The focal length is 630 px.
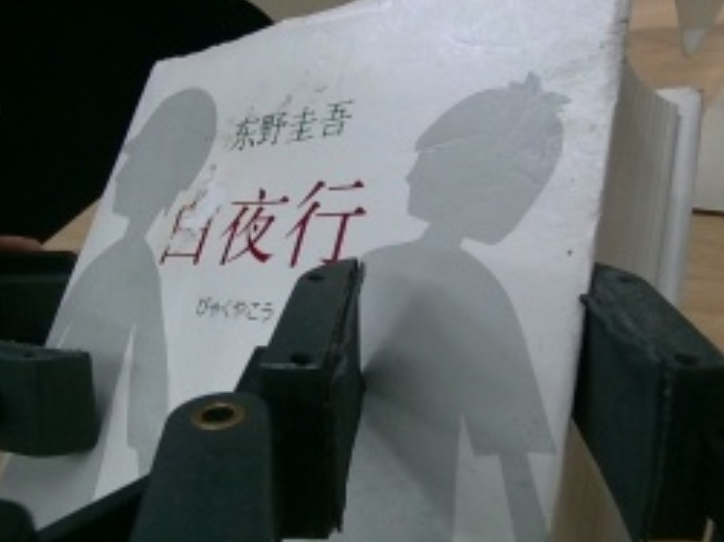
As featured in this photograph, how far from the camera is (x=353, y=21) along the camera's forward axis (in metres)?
0.154

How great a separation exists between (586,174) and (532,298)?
0.020 metres

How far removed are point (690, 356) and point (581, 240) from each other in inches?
1.00

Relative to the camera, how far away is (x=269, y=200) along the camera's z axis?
142 mm

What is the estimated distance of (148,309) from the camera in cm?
16.0

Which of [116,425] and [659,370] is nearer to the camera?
[659,370]

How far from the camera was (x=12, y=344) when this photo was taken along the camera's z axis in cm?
16.1

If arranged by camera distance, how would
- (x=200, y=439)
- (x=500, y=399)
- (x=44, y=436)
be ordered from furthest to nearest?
1. (x=44, y=436)
2. (x=500, y=399)
3. (x=200, y=439)

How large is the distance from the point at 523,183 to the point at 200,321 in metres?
0.079

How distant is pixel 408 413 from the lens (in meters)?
0.093

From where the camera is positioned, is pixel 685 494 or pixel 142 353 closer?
pixel 685 494

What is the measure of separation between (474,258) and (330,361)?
0.035m

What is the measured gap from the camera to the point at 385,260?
0.106 m

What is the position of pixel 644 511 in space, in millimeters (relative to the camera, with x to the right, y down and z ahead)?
(32, 27, 68)

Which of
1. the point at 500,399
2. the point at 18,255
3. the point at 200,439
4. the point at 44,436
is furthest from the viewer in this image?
the point at 18,255

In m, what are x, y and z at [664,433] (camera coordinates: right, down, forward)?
(0.033, 0.018, 0.065)

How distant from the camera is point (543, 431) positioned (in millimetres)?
81

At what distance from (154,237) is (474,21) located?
0.332 feet

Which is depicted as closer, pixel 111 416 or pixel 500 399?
pixel 500 399

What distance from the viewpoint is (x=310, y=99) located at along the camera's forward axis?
151mm

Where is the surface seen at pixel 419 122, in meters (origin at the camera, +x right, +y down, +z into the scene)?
(0.011, -0.028, 0.118)

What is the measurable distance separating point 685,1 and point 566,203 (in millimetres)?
205

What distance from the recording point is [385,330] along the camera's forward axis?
100 mm
